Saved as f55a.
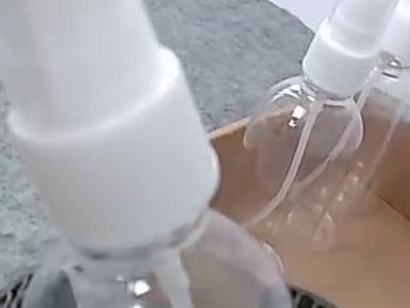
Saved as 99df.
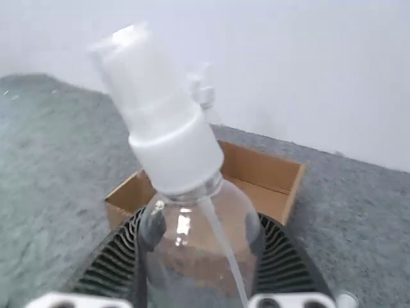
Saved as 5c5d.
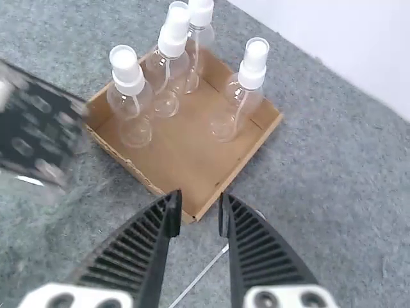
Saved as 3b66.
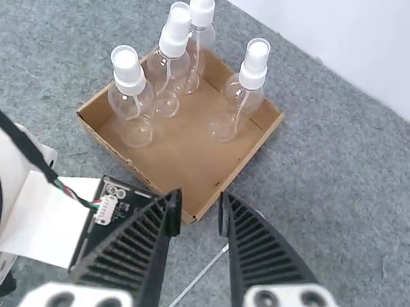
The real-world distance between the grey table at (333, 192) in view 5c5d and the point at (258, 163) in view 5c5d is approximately 11.3 centimeters.
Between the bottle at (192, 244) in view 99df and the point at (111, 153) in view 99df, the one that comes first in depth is the bottle at (192, 244) in view 99df.
